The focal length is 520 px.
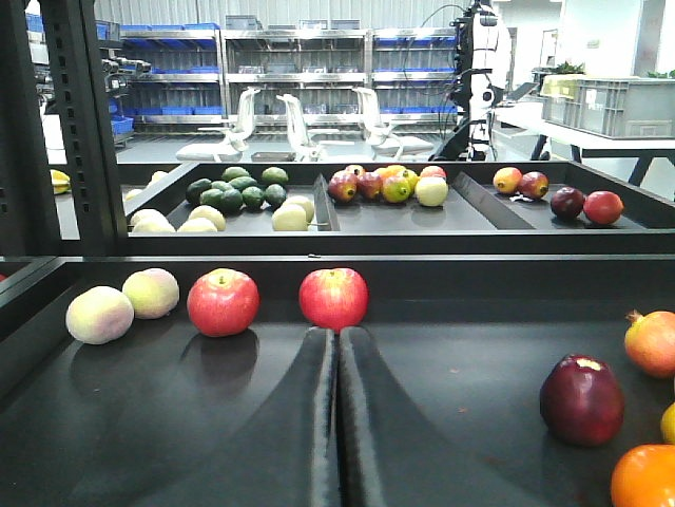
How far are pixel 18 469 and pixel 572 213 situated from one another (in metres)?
1.16

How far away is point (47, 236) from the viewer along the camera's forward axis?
35.49 inches

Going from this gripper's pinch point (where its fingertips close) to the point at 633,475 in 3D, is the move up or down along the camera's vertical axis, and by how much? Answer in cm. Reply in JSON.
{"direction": "down", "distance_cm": 15.8}

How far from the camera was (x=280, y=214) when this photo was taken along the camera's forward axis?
3.555 feet

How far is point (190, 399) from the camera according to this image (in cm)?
60.2

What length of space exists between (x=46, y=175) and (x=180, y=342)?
409 millimetres

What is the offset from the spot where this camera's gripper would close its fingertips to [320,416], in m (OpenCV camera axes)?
(-0.003, -0.003, -0.040)

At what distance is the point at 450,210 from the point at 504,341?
670mm

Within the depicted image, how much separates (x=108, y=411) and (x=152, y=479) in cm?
13.0

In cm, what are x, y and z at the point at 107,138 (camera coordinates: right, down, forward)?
(-37.6, -16.3, 85.9)

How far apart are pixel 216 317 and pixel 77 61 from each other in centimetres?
43.0

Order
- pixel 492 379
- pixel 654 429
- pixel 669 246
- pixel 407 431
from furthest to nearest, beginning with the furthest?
pixel 669 246
pixel 492 379
pixel 654 429
pixel 407 431

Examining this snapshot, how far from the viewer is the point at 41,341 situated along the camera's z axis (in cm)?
70.1

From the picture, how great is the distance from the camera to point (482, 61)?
2.21m

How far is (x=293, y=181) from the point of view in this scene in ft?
5.34

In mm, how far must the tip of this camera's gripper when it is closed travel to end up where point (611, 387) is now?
472

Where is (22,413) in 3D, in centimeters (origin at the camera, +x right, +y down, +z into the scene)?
(-34.5, 19.2, 57.8)

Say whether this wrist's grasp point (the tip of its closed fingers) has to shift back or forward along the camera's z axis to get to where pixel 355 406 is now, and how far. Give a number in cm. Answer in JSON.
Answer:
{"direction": "back", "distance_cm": 3.6}

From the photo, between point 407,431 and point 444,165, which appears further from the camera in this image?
point 444,165

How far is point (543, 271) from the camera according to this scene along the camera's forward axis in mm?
835

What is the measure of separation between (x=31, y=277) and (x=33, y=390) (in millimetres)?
217

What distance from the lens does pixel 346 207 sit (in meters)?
1.37

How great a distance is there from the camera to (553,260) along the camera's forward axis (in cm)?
82.8

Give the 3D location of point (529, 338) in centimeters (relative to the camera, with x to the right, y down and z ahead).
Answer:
(26.8, 13.9, 73.0)

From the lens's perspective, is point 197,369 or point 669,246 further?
point 669,246

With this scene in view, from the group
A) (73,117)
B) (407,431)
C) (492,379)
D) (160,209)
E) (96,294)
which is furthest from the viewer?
(160,209)

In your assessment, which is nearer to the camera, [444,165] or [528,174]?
[528,174]
